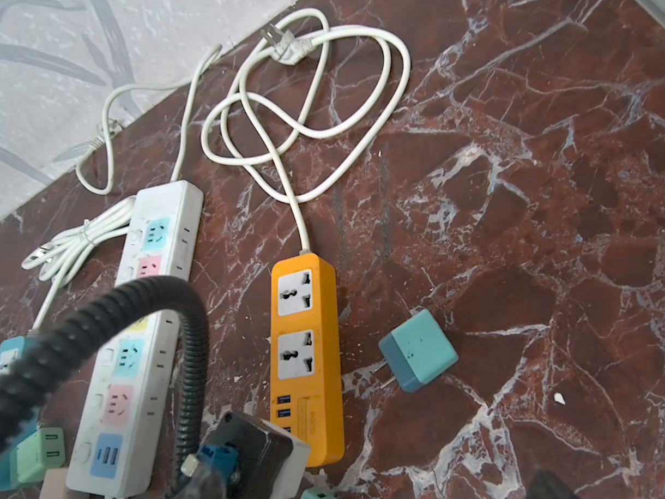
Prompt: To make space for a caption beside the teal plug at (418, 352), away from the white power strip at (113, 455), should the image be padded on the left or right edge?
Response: right

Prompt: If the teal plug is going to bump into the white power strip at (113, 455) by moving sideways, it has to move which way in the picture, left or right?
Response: left

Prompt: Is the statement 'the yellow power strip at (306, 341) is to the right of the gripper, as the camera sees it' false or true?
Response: false

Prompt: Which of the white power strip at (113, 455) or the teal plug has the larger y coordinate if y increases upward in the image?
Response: the teal plug

